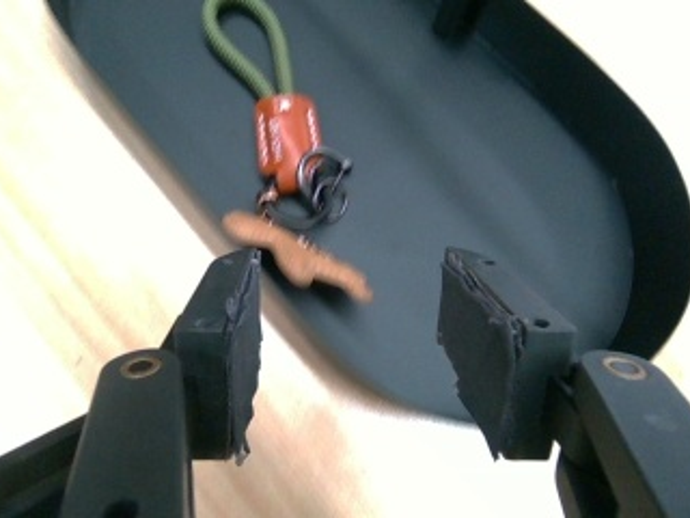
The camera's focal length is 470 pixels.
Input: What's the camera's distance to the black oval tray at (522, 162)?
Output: That's 20.9 centimeters.
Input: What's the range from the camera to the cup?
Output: The camera can't see the cup from here.
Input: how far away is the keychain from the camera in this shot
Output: The camera is 19.1 centimeters from the keychain.
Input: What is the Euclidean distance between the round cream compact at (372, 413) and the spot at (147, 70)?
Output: There isn't a round cream compact in this view.
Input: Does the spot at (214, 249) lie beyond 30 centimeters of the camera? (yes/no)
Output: No
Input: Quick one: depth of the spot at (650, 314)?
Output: Roughly 17.8 centimeters.
